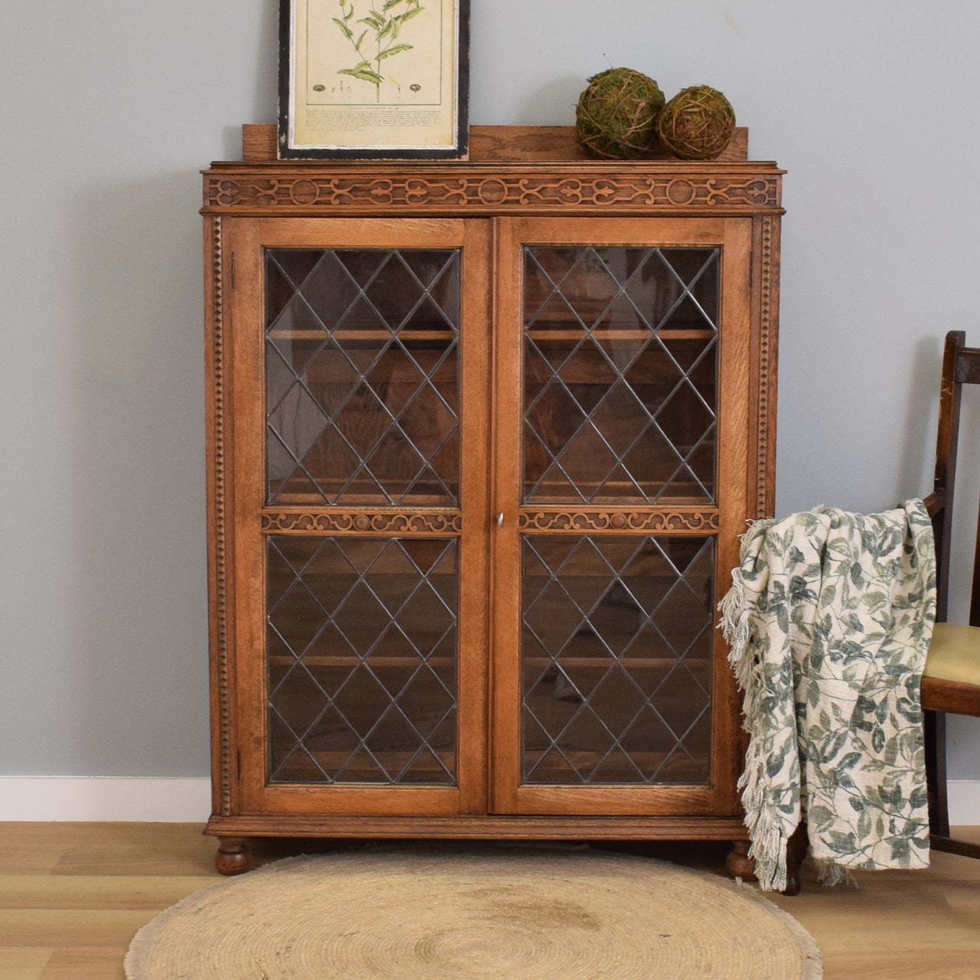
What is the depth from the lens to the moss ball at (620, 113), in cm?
215.4
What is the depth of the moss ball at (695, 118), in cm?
209.8
